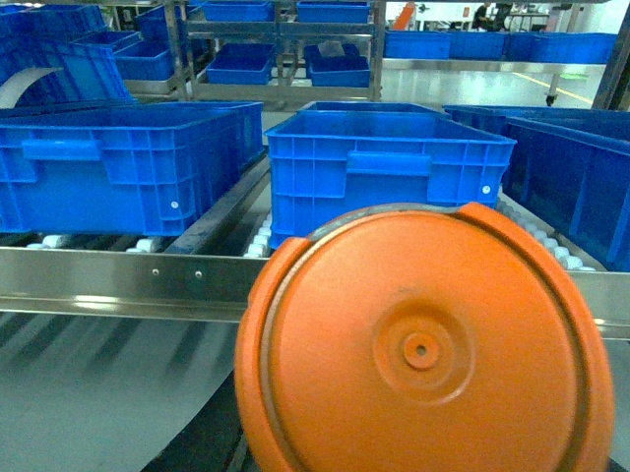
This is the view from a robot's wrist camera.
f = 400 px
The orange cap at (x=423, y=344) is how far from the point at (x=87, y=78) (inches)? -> 54.1
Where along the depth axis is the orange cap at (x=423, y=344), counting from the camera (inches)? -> 3.0
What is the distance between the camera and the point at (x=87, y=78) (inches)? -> 44.9
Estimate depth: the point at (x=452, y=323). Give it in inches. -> 3.1
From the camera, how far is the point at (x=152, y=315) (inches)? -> 20.9
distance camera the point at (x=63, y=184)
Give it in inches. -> 22.4
